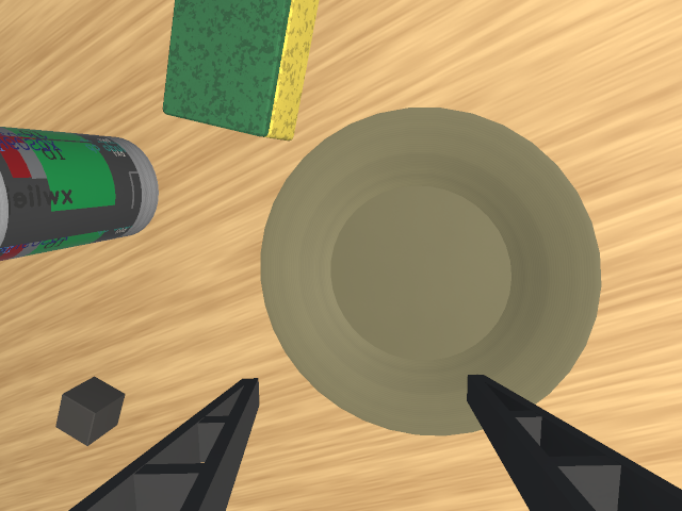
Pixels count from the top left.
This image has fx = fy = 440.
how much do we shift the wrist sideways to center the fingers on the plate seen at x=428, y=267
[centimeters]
It comes to 4.1 cm right.

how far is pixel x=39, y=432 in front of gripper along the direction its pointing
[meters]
0.206 m from the fingertips.

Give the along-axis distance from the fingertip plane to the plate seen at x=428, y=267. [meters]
0.108 m in the pointing direction.

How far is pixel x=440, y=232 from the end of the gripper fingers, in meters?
About 0.121 m straight-line.

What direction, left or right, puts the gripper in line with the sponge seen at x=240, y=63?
For the sponge seen at x=240, y=63, it's left.

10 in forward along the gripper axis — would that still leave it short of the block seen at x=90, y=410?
no

